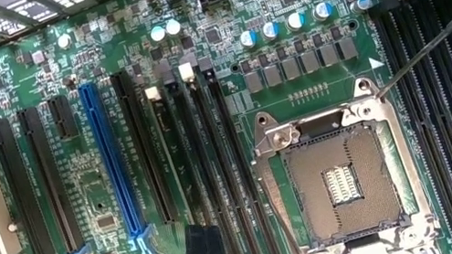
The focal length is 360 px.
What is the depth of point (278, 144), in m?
0.196
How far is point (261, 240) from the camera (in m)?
0.201
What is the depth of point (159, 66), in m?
0.204
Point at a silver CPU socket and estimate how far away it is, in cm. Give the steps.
Location: (348, 183)
Opposite edges: (277, 217), (415, 164)
Apparent size = sqrt((415 - 277)**2 + (217 - 164)**2) = 148 px
Physical size ~ 7.8 cm
Distance from the camera = focal length * physical size / apparent size = 360 * 7.8 / 148 = 19.0 cm
